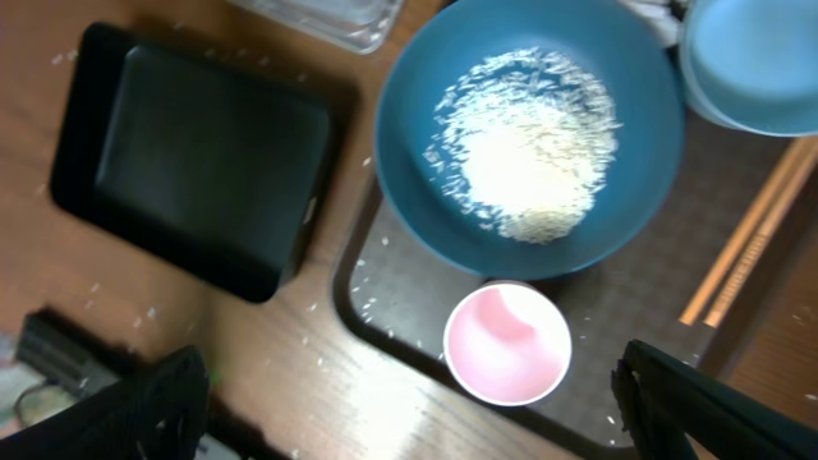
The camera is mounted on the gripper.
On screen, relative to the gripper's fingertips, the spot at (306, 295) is higher.
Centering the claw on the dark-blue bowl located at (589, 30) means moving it 12.6 cm to the right and 7.8 cm up.
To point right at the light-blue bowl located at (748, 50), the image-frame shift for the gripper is up.
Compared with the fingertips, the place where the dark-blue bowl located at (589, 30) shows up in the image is higher.
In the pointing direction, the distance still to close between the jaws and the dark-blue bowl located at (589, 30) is 24.6 cm.
